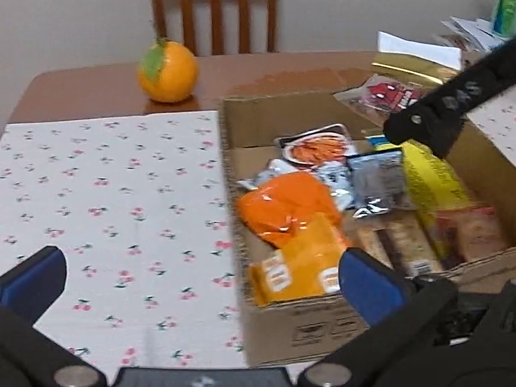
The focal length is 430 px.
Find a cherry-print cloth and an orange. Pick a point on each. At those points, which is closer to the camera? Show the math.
Cherry-print cloth: at (128, 195), depth ≈ 41.2 cm
Orange: at (167, 70), depth ≈ 52.5 cm
Compare the depths: 41.2 < 52.5
Closer: cherry-print cloth
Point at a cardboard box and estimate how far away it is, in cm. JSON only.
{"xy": [298, 330], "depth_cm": 23.3}
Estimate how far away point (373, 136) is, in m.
0.417
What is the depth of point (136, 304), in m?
0.308
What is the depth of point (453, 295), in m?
0.080
